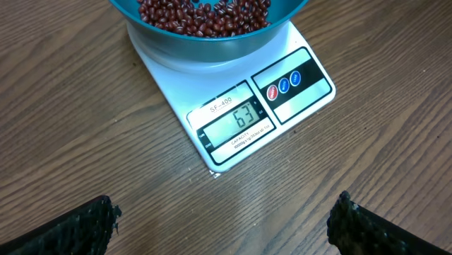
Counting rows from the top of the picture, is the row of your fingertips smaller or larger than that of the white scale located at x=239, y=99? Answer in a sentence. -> The row number is larger for the fingertips.
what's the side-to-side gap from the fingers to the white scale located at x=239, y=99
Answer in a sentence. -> With respect to the gripper tips, the lateral displacement of the white scale is 12 millimeters to the right.
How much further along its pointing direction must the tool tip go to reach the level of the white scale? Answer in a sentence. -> Moving straight along its axis, the tool tip reaches the level of the white scale after 139 millimeters.
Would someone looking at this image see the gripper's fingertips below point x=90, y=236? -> No.
